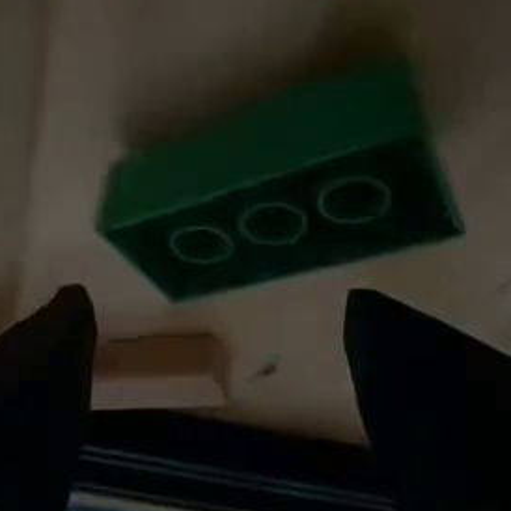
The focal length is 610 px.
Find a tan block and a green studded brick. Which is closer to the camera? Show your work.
Tan block: pixel (159, 368), depth ~ 20.2 cm
Green studded brick: pixel (280, 194), depth ~ 11.4 cm
Comparison: 11.4 < 20.2
Answer: green studded brick
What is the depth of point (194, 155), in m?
0.12
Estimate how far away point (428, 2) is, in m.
0.10
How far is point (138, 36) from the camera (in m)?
0.11
